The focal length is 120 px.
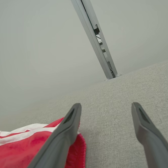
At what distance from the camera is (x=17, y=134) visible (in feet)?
0.919

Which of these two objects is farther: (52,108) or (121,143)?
(52,108)

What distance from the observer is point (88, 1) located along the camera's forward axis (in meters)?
0.482

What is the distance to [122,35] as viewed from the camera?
0.517 meters

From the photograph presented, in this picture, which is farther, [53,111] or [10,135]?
[53,111]

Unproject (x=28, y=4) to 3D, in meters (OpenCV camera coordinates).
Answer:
(-0.215, -0.317, 0.524)

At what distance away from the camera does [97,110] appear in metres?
0.263

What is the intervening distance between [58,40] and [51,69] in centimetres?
15.2

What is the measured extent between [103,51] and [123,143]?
46.7 cm

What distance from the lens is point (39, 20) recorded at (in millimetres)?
548

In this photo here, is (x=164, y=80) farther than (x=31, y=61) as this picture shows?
No

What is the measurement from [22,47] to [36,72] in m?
0.127

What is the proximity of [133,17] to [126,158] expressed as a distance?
1.654ft

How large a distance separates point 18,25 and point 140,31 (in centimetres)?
51.5

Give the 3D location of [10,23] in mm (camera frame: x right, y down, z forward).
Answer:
(-308, -258, 575)

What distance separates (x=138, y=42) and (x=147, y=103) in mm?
395

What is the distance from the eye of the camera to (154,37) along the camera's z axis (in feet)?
1.607

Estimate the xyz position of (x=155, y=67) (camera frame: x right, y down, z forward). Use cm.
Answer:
(19.3, -4.4, 31.4)

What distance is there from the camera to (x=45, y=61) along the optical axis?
64.1 centimetres

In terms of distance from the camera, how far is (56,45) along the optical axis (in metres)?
0.592

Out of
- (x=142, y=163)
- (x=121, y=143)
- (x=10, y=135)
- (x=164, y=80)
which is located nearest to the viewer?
(x=142, y=163)

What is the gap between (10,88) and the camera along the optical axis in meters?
0.757

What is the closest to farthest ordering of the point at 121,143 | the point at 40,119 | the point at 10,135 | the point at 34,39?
the point at 121,143
the point at 10,135
the point at 40,119
the point at 34,39
